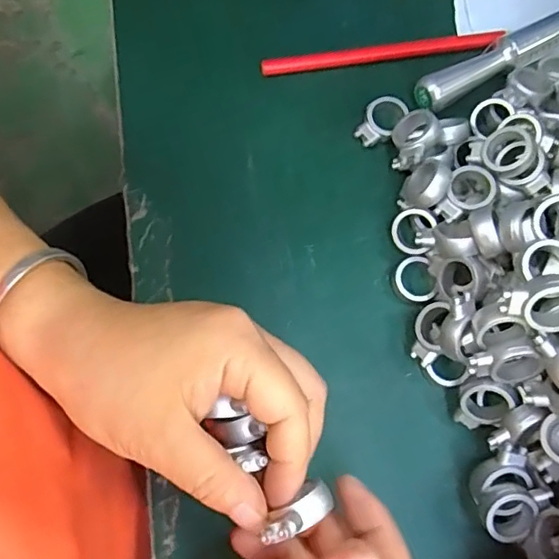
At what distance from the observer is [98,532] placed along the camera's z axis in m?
0.266

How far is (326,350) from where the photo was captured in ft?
0.990

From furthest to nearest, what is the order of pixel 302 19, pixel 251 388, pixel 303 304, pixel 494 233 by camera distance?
pixel 302 19
pixel 303 304
pixel 494 233
pixel 251 388

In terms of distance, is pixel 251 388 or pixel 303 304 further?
pixel 303 304

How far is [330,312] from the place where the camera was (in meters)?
0.307

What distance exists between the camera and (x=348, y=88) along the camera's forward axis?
1.103ft

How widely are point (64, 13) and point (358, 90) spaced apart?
3.579 ft

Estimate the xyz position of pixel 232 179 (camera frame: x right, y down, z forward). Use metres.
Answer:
(-0.028, -0.059, 0.329)

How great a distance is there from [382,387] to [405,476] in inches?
1.79

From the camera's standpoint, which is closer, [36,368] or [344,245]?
[36,368]

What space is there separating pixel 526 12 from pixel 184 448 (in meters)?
0.348

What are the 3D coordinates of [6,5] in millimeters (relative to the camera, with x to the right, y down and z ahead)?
(-590, -593, 1192)

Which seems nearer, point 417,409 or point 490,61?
point 417,409

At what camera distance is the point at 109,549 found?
274 millimetres

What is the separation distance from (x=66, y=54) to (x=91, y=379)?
1.151 meters

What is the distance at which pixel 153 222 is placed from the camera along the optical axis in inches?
12.53

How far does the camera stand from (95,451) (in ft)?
0.884

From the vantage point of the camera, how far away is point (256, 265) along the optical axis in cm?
31.4

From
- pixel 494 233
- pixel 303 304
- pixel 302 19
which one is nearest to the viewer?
pixel 494 233

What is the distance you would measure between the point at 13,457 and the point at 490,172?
0.256m

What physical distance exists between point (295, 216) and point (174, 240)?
2.79 inches

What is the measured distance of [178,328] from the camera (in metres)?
0.205

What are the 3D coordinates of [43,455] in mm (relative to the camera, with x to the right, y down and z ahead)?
(-90, 67, 216)
